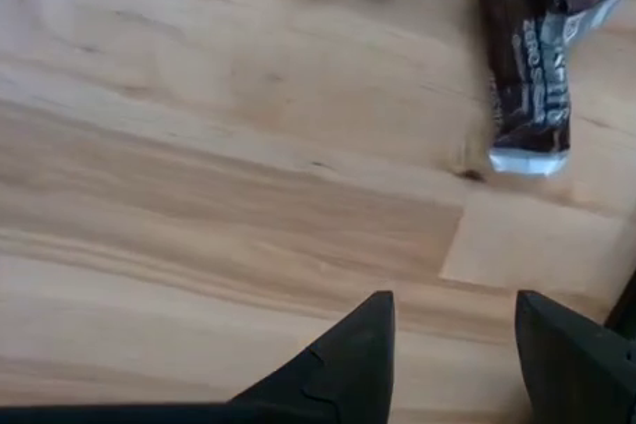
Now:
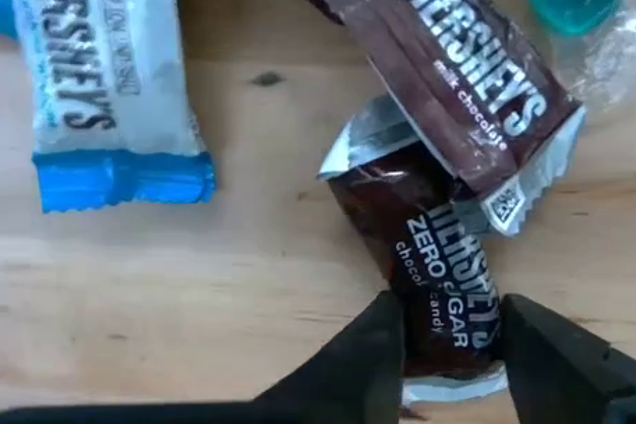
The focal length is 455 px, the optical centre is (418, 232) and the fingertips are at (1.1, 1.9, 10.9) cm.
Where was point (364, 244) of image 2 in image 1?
[482, 36]
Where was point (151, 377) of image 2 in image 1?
[291, 117]
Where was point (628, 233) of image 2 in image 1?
out of view
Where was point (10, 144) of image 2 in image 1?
out of view
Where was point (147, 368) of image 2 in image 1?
[290, 109]
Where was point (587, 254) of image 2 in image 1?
[616, 78]
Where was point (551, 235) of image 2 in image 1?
[601, 60]
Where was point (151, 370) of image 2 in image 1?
[293, 111]
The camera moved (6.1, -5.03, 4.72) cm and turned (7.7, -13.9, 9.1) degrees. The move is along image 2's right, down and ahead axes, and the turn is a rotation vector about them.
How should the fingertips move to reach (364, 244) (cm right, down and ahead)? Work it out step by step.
In image 1: (482, 36)
Lens distortion: small
With the camera's turn undone = (482, 36) rotated by (-7.7, 13.9, -9.1) degrees = (566, 80)
Parallax in x = 566 - 364 = 202 px
Pixels from centre = 566 - 418 = 148 px
Depth = (focal length * move right - pixels from centre * move ahead) / parallax = (455 * 6.1 - 148 * 4.72) / 202 = (2775.5 - 698.56) / 202 = 2076.94 / 202 = 10.3 cm
Right of the camera = (x - centre x) * depth / focal length = (364 - 418) * 10.3 / 455 = -1.2 cm
Down from the camera = (y - centre y) * depth / focal length = (244 - 232) * 10.3 / 455 = 0.3 cm
From the fingertips = (right, down, depth) - fingertips = (-1.2, 0.3, 10.3) - (1.1, 1.9, 10.9) = (-2.3, -1.6, -0.6) cm
Is that point where the fingertips would close? maybe
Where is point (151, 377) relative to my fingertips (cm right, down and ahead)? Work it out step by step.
In image 1: (291, 117)
Lens distortion: small
With the camera's turn undone = (291, 117) rotated by (-7.7, 13.9, -9.1) degrees = (395, 195)
Parallax in x = 395 - 151 = 244 px
Pixels from centre = 395 - 418 = -23 px
Depth = (focal length * move right - pixels from centre * move ahead) / parallax = (455 * 6.1 - (-23) * 4.72) / 244 = (2775.5 - (-108.56)) / 244 = 2884.06 / 244 = 11.8 cm
Right of the camera = (x - centre x) * depth / focal length = (151 - 418) * 11.8 / 455 = -6.9 cm
Down from the camera = (y - centre y) * depth / focal length = (377 - 232) * 11.8 / 455 = 3.8 cm
From the fingertips = (right, down, depth) - fingertips = (-6.9, 3.8, 11.8) - (1.1, 1.9, 10.9) = (-8.0, 1.9, 0.9) cm
Is that point where the fingertips would close? no
